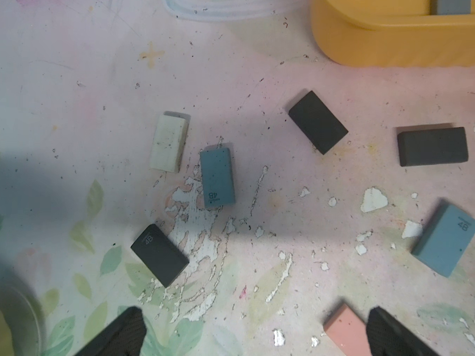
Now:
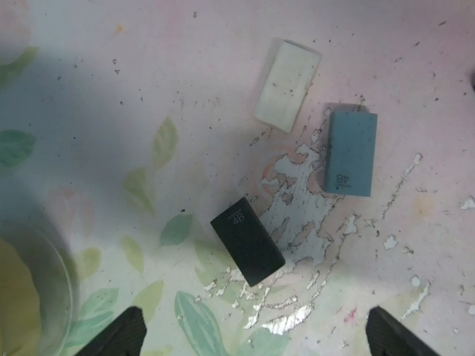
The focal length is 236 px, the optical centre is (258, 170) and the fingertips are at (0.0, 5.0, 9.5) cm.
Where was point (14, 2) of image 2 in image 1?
out of view
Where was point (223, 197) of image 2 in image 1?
[140, 228]
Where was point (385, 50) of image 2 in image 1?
[230, 104]
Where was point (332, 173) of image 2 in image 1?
[206, 193]
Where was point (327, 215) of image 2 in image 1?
[213, 223]
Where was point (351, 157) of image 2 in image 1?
[216, 180]
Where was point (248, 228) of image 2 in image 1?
[157, 245]
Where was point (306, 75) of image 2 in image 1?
[177, 132]
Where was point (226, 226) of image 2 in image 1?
[141, 247]
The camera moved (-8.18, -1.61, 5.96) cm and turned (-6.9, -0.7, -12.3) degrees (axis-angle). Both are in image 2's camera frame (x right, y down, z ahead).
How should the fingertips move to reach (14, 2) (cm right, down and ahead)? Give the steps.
In image 1: out of view, so can't triangulate
Depth: about 16.3 cm
Right of the camera: about -16.9 cm
Down from the camera: about -11.0 cm
Offset = (right, down, depth) - fingertips = (-16.9, -11.0, 16.3) - (0.0, 5.0, 9.5) = (-16.9, -16.0, 6.8) cm
Between the fingers? no
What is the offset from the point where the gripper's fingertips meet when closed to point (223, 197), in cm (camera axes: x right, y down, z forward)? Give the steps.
In image 1: (140, 228)
Lens distortion: small
Corrected for the turn = (140, 228) rotated by (6.9, 0.7, 12.3) degrees = (139, 173)
Parallax in x = 139 - 223 = -84 px
Pixels from centre = 139 - 258 = -119 px
Depth = (focal length * move right - pixels from centre * move ahead) / parallax = (236 * (-8.18) - (-119) * 5.96) / (-84) = (-1930.48 - (-709.24)) / (-84) = -1221.24 / (-84) = 14.5 cm
Right of the camera = (x - centre x) * depth / focal length = (223 - 258) * 14.5 / 236 = -2.2 cm
Down from the camera = (y - centre y) * depth / focal length = (197 - 170) * 14.5 / 236 = 1.7 cm
Offset = (right, down, depth) - fingertips = (-2.2, 1.7, 14.5) - (0.0, 5.0, 9.5) = (-2.2, -3.3, 5.0) cm
Between the fingers? no
